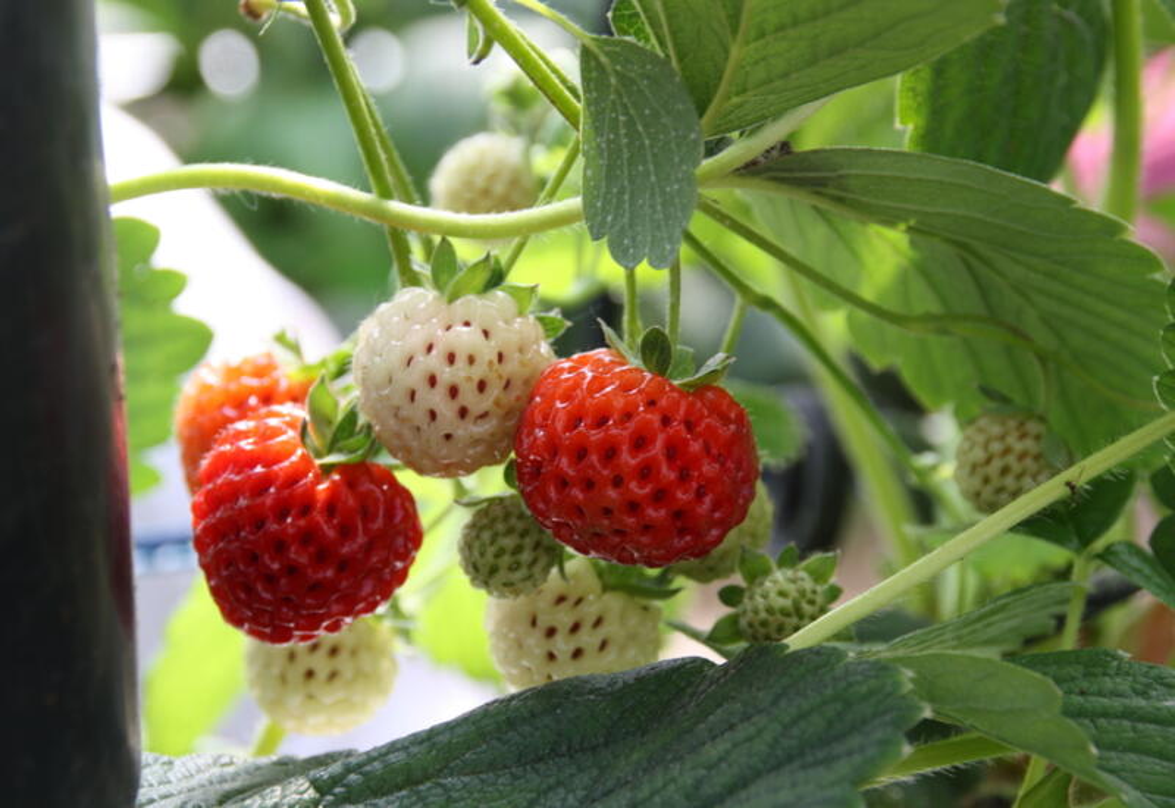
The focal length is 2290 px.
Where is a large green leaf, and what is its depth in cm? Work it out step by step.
Location: (993, 284)
Edge pixels: (782, 157), (1155, 404)
Apparent size = sqrt((1155 - 782)**2 + (404 - 157)**2) = 447 px
Actual size ~ 6.8 cm
Depth = focal length * actual size / apparent size = 2290 * 6.8 / 447 = 34.8 cm
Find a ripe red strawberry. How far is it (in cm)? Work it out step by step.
Location: (632, 462)
Edge pixels: (520, 423), (749, 500)
Apparent size = sqrt((749 - 520)**2 + (500 - 423)**2) = 242 px
Actual size ~ 3.2 cm
Depth = focal length * actual size / apparent size = 2290 * 3.2 / 242 = 30.3 cm
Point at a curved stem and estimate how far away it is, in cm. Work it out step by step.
Location: (348, 199)
Edge pixels: (110, 185), (577, 221)
Apparent size = sqrt((577 - 110)**2 + (221 - 185)**2) = 468 px
Actual size ~ 6.3 cm
Depth = focal length * actual size / apparent size = 2290 * 6.3 / 468 = 30.8 cm
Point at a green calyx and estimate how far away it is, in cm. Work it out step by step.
Location: (669, 359)
Edge pixels: (604, 337), (723, 376)
Apparent size = sqrt((723 - 604)**2 + (376 - 337)**2) = 125 px
Actual size ~ 1.7 cm
Depth = focal length * actual size / apparent size = 2290 * 1.7 / 125 = 31.1 cm
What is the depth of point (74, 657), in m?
0.257
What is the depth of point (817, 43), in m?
0.287
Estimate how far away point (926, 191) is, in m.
0.314
